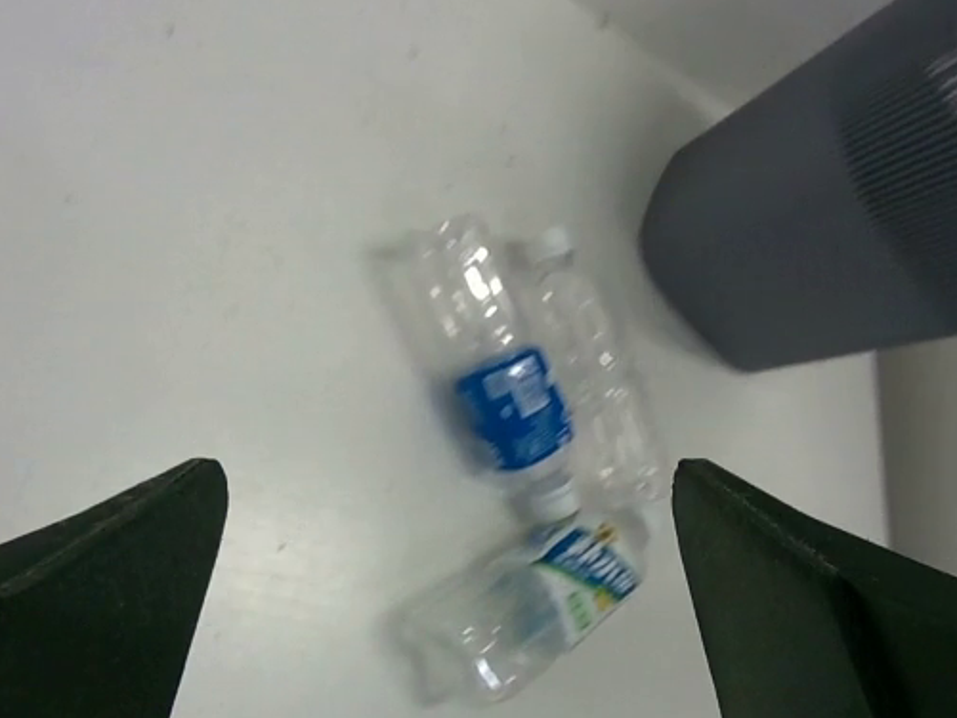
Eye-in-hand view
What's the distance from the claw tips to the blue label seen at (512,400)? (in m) 0.321 m
